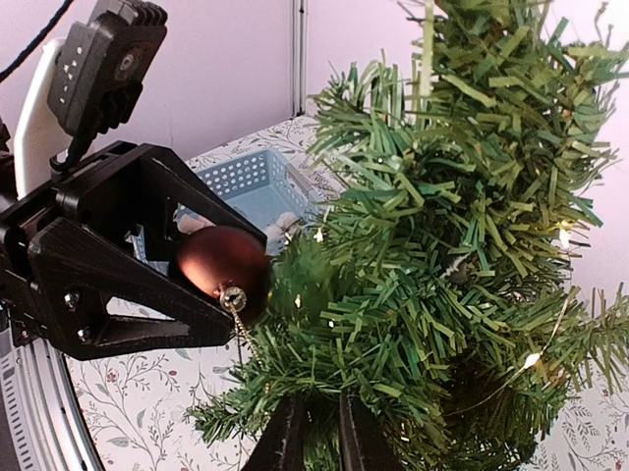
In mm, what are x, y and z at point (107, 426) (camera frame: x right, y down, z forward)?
(-275, 254, 331)

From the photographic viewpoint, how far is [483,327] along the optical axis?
0.112 m

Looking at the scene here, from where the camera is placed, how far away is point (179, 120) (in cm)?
69.0

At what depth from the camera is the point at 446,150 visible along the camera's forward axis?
0.265 feet

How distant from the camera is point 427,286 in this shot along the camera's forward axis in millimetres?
106

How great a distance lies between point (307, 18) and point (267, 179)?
1.386 feet

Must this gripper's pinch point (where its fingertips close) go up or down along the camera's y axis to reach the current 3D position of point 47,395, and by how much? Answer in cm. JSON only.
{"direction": "down", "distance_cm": 18.5}

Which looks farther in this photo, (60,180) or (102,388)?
(102,388)

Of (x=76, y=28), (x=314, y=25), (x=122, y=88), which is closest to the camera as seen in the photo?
(x=76, y=28)

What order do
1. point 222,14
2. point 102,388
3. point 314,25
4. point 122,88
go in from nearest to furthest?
point 122,88 < point 102,388 < point 222,14 < point 314,25

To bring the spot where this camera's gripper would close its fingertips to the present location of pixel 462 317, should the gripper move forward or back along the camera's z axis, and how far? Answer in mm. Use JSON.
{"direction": "forward", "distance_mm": 18}

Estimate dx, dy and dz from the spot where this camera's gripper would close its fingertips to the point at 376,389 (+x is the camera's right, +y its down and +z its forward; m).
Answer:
(0.017, -0.005, 0.001)

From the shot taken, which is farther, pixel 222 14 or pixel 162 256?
pixel 222 14

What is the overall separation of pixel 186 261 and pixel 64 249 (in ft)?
0.153

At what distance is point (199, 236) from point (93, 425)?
412 millimetres

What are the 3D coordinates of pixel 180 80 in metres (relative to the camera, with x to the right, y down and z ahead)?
(-0.294, -0.331, 0.632)

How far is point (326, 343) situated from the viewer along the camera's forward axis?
10.4 centimetres

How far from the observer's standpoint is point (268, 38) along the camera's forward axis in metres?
0.703

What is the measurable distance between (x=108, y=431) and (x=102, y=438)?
0.54 inches

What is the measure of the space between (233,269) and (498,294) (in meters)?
0.099

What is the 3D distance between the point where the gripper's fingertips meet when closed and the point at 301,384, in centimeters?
0.9

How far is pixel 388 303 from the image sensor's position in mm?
106

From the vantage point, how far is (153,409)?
14.09 inches

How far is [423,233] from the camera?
0.318ft

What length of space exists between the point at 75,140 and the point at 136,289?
6.7 cm

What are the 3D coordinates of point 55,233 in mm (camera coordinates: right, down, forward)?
(-90, 0, 92)

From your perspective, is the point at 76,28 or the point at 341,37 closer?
the point at 76,28
